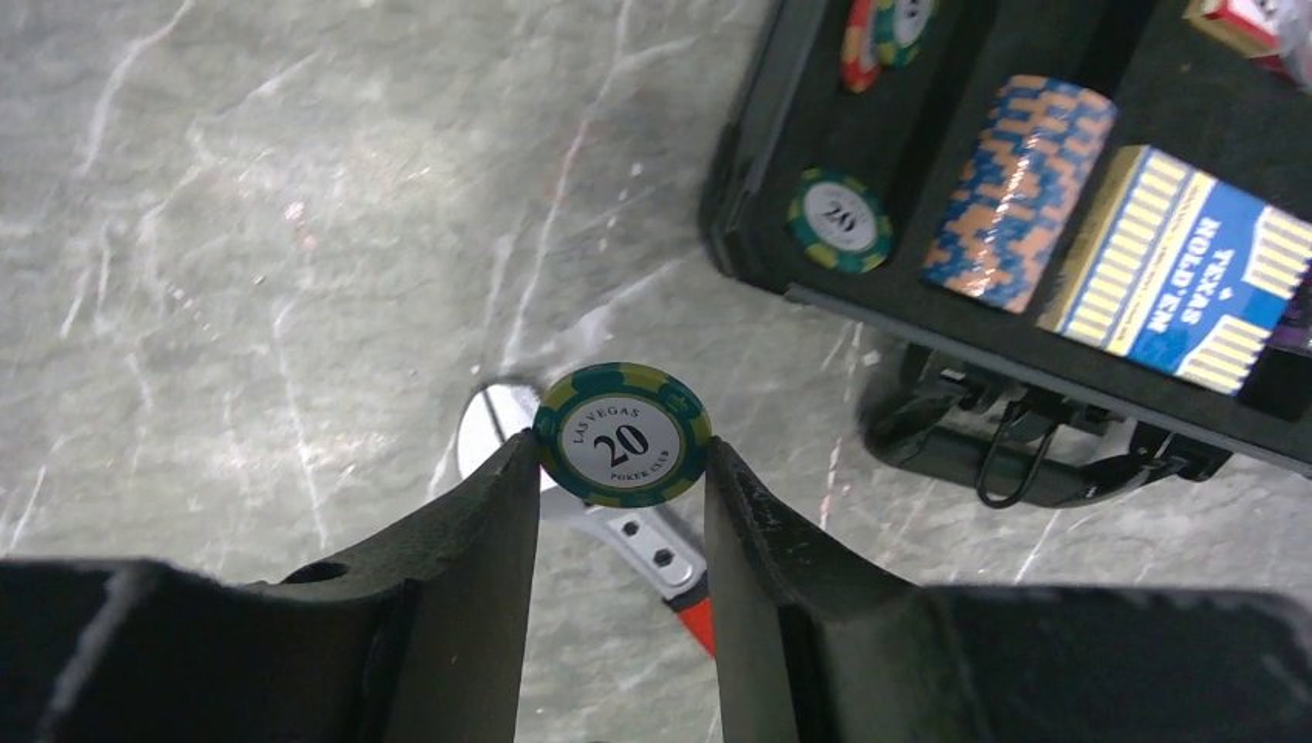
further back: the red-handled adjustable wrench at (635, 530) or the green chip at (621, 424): The red-handled adjustable wrench
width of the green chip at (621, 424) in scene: 0.038 m
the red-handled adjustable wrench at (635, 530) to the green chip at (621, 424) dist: 0.145 m
